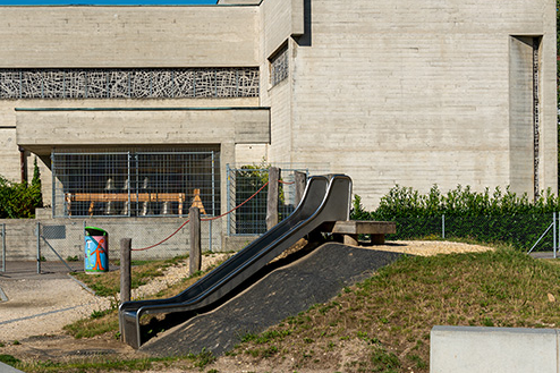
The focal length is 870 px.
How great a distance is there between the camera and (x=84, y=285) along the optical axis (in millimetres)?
20447

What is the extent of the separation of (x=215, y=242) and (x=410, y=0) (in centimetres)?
1131

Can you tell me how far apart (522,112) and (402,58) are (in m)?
4.70

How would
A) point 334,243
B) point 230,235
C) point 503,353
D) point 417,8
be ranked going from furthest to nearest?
point 417,8, point 230,235, point 334,243, point 503,353

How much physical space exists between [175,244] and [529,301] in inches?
707

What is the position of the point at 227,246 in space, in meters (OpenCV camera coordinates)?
(-1.49, 1.70, 24.59)

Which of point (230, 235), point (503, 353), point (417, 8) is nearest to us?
point (503, 353)

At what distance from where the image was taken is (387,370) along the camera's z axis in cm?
981

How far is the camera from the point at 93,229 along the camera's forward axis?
23.8 meters

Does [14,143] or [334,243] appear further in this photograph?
[14,143]

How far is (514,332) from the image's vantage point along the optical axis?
9.23 m

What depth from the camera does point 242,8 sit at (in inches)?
1492

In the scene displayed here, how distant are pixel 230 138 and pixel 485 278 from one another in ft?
69.0

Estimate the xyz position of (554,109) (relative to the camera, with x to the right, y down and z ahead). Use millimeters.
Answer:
(9703, -2731, 32717)

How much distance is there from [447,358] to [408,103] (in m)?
22.9

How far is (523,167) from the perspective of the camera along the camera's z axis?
105ft

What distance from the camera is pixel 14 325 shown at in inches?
549

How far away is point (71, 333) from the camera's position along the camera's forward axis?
13001 millimetres

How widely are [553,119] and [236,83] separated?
42.4ft

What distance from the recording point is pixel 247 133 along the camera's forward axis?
32.6 m

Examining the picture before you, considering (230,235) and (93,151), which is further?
(93,151)

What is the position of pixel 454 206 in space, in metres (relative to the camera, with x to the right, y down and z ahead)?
(5.62, 0.68, 29.46)

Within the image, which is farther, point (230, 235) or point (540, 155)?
point (540, 155)
